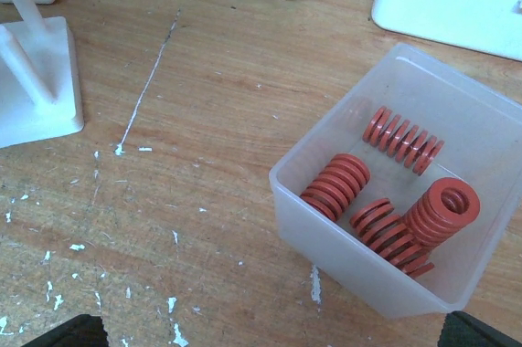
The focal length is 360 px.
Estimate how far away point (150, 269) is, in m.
0.224
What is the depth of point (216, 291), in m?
0.220
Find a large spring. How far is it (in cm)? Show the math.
Location: (399, 141)
Edge pixels: (370, 121), (432, 159)
Apparent size = sqrt((432 - 370)^2 + (159 - 121)^2) = 73 px
True size: about 5.1 cm
Distance from the camera = focal length * true size / apparent size = 360 * 5.1 / 73 = 25.2 cm
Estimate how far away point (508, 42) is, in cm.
32.4
